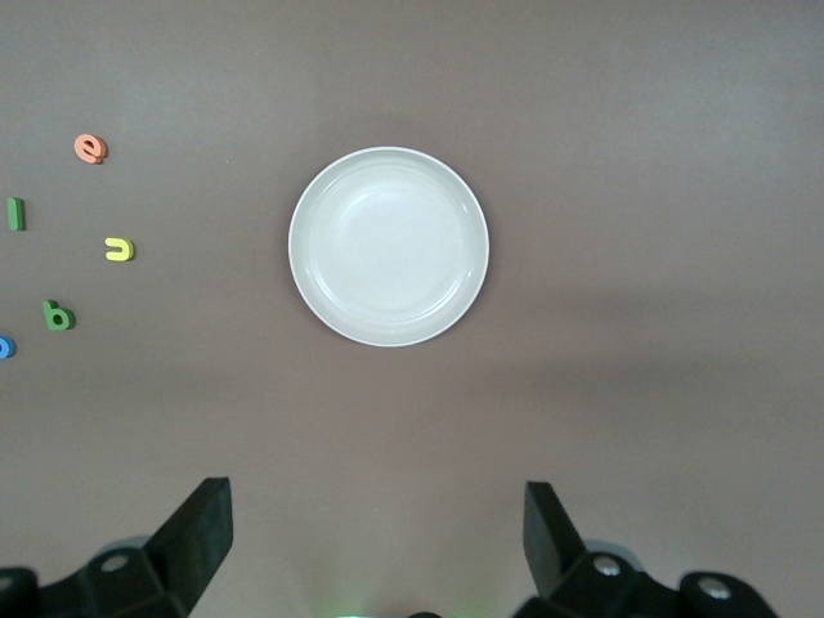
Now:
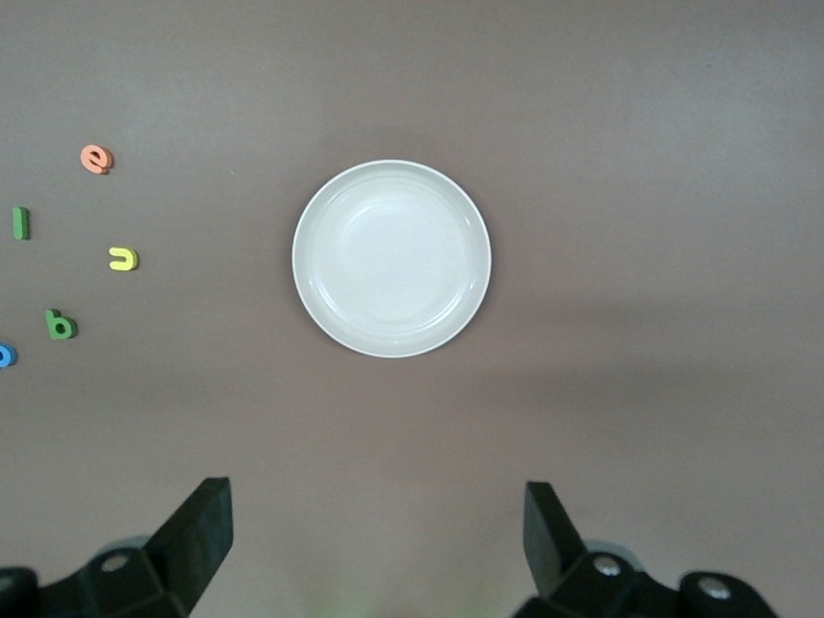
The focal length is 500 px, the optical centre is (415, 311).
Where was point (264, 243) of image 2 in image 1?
[260, 233]
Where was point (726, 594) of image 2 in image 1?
on the gripper
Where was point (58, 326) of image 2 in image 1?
[55, 317]
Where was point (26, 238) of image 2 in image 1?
[21, 229]
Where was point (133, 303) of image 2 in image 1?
[130, 293]
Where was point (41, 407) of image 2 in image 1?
[40, 398]
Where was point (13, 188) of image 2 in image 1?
[7, 179]
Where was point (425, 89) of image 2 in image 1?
[421, 74]
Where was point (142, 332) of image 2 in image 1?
[139, 323]
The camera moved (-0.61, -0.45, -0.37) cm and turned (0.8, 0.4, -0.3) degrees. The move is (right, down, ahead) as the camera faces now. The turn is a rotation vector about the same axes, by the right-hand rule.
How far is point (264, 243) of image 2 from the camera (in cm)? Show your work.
In image 1: (260, 233)
Lens distortion: small
Corrected for the turn = (260, 233) rotated by (-0.8, -0.4, 0.3) degrees = (257, 239)
Disparity in x = 257 - 264 = -7 px, too small to triangulate
Depth ≈ 51.4 cm
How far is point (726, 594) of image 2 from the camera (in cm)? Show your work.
In image 1: it moves with the camera, so can't triangulate
Depth ≈ 9.2 cm
